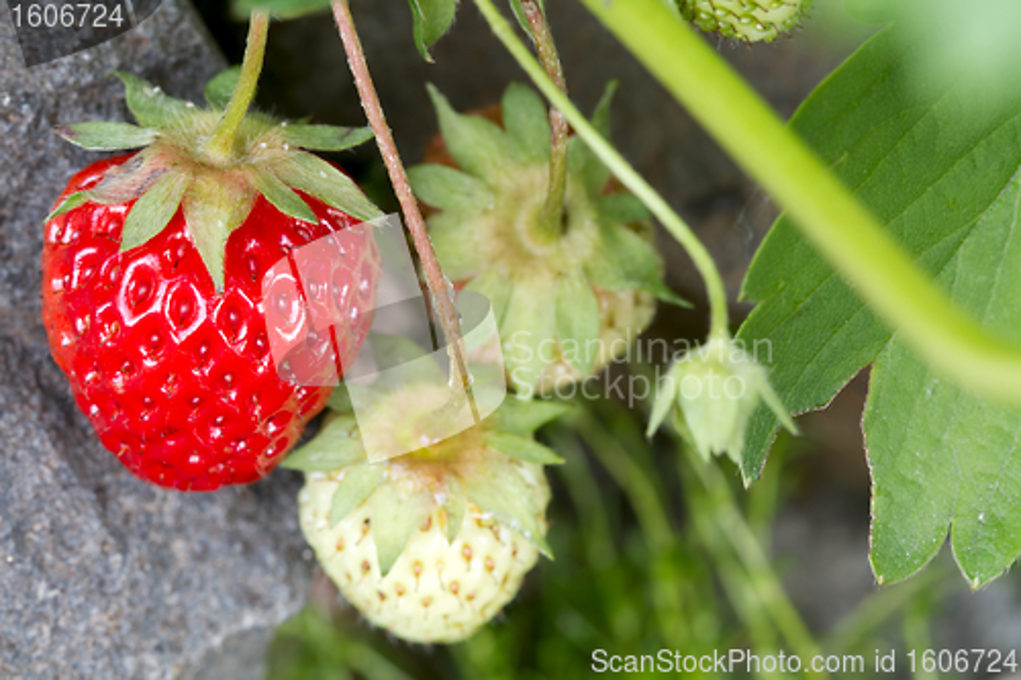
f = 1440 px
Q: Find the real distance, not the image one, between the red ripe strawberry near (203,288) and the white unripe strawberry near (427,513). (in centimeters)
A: 3 centimetres.
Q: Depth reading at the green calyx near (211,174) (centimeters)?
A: 12 centimetres.
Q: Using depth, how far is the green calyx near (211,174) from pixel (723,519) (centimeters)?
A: 10 centimetres.
